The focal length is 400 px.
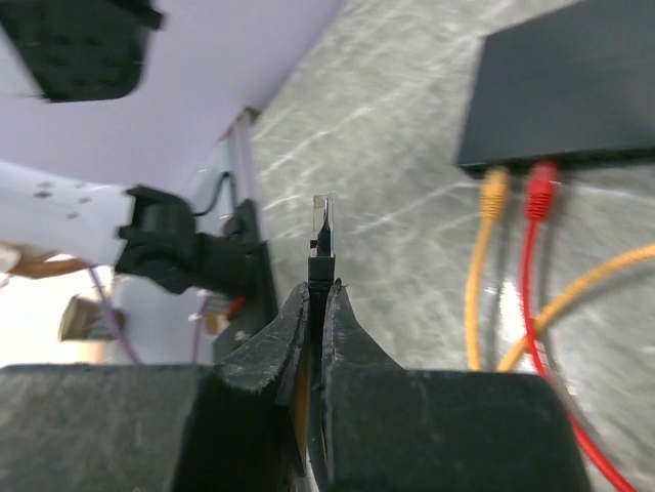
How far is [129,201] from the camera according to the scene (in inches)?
14.84

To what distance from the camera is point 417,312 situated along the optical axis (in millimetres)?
288

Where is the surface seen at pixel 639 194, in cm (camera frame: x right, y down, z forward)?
(15.8, -2.6, 20.7)

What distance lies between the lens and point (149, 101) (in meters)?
0.598

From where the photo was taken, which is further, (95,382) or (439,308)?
(439,308)

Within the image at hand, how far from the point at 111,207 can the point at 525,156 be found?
33.9cm

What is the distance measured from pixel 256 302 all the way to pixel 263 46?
1.221ft

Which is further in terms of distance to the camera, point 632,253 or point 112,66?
point 112,66

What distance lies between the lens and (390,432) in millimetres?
31

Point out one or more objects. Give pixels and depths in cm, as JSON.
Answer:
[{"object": "switch", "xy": [572, 92], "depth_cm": 22.3}, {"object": "orange plug", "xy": [493, 191], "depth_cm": 24.9}, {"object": "black plug", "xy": [322, 234], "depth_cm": 13.9}, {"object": "red plug", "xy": [540, 185], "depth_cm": 22.9}]

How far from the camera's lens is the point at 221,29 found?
0.542 m

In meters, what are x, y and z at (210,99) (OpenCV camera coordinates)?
(-0.192, -0.221, 0.617)

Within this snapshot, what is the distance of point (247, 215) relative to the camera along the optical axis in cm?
50.8

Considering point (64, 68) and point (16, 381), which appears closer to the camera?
point (16, 381)

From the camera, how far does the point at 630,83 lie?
0.202 metres

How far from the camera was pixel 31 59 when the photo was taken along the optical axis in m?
0.213

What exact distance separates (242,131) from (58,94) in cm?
39.3

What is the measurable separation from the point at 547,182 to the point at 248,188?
0.396 meters
